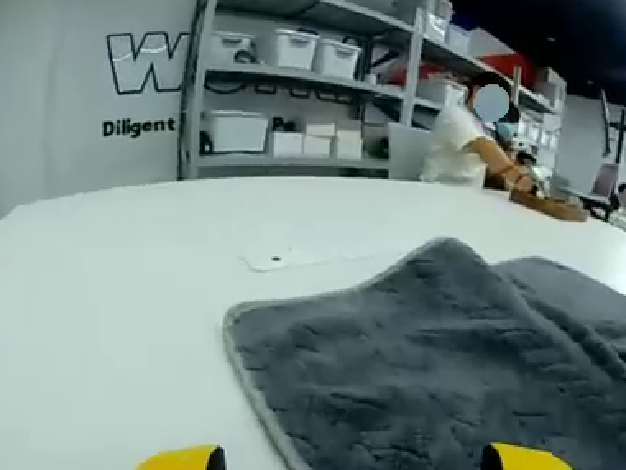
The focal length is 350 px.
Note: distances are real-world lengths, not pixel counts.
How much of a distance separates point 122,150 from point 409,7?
8.288 feet

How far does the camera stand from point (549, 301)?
0.32 metres

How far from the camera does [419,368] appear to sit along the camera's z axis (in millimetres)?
201

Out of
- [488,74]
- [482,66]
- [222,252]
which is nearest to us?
[222,252]

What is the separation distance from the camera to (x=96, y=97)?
1929 mm

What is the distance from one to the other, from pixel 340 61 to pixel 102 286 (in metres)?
2.22

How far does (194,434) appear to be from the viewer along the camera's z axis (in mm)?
147

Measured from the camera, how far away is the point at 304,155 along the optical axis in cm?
244.6

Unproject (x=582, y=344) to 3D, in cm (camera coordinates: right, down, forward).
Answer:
(20.4, 7.4, 19.6)

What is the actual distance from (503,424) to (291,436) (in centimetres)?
11.9

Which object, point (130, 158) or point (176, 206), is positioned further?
point (130, 158)

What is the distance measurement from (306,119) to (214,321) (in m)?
2.78

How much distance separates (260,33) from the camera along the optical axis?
7.737 ft

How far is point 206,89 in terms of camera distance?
2326mm

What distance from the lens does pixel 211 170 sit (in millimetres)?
2483

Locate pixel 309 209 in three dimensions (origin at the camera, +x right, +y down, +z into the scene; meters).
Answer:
(-0.006, -0.046, 0.627)

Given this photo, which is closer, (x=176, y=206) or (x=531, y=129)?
(x=176, y=206)

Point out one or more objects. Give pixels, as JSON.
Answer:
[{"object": "white tabletop", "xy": [46, 314]}]
